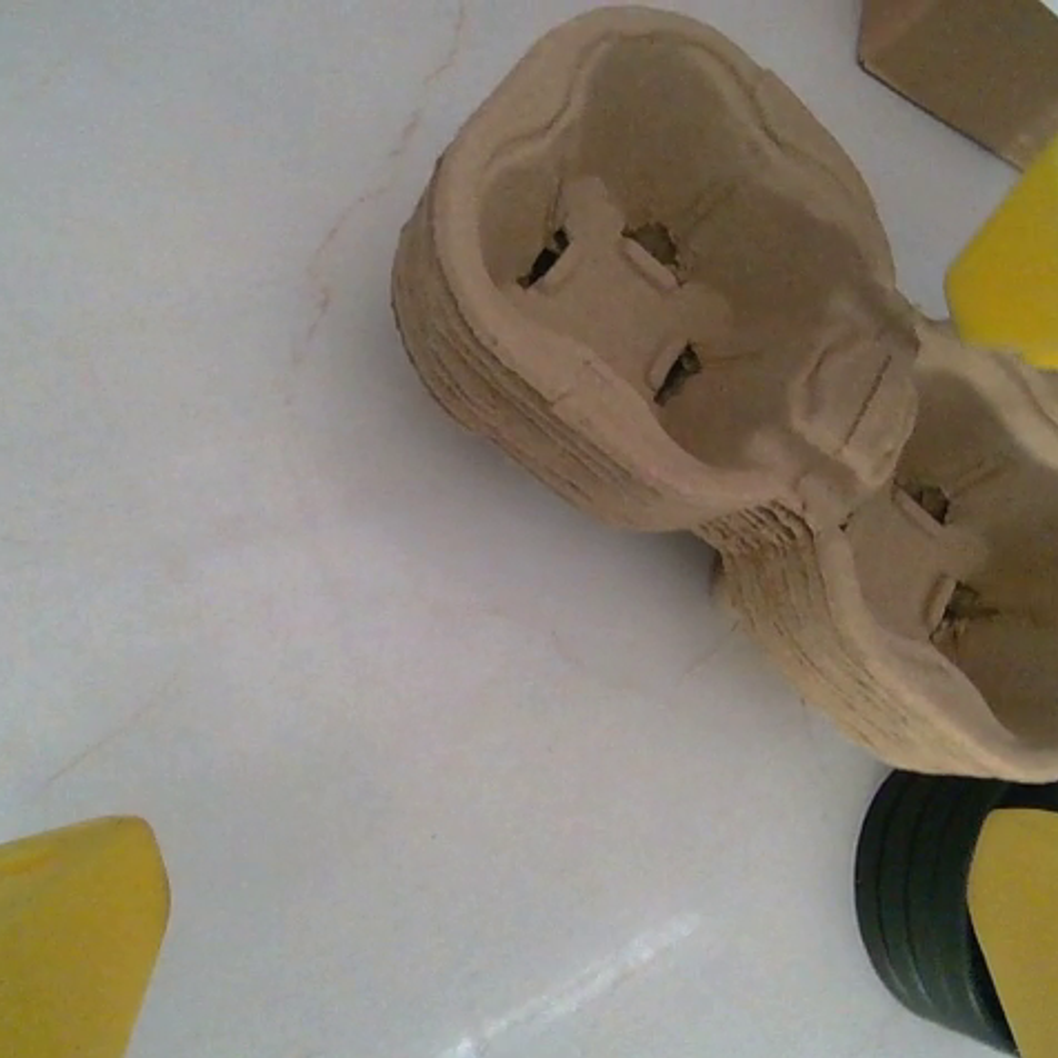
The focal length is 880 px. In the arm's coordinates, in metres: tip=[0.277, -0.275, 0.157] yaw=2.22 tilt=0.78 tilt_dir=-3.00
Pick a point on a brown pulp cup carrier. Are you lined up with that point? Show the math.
Brown pulp cup carrier: at (647, 298)
Spot straight below the gripper: (324, 782)
Gap right in the picture: about 0.072 m
Gap up in the picture: about 0.126 m
Picture right, in the arm's axes = (cos(yaw), sin(yaw)) = (cos(2.22), sin(2.22)) = (-0.605, 0.797)
Picture up, in the arm's axes = (-sin(yaw), cos(yaw)) = (-0.797, -0.605)
Move = gap right * picture right + gap up * picture up = 0.072 * (-0.605, 0.797) + 0.126 * (-0.797, -0.605) = (-0.144, -0.019) m
Goal = tip + move = (0.277, -0.275) + (-0.144, -0.019) = (0.133, -0.294) m
Length of the move = sqrt((-0.144)^2 + (-0.019)^2) = 0.145 m
Lined up (within 0.02 m)? 0.145 >= 0.02, so no
